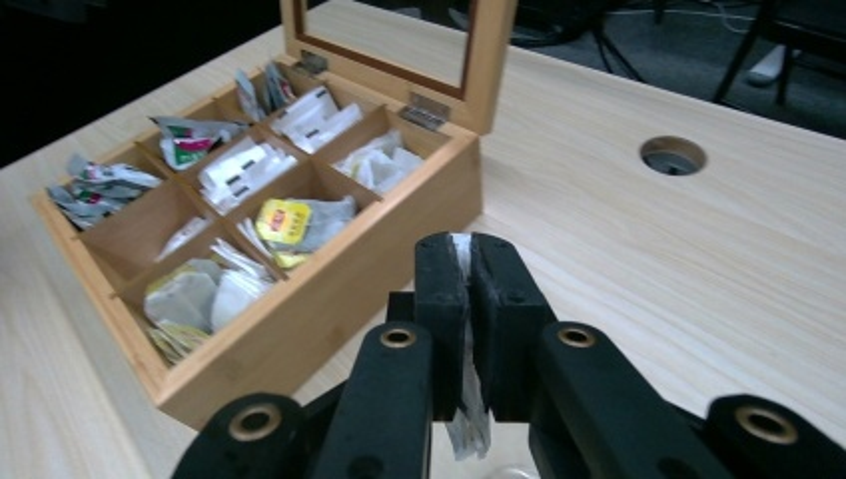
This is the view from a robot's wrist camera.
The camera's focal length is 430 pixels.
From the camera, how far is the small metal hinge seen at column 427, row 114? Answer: 30.2 centimetres
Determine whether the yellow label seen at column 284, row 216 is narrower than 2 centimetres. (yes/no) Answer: no
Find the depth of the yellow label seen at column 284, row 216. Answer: 27.2 centimetres
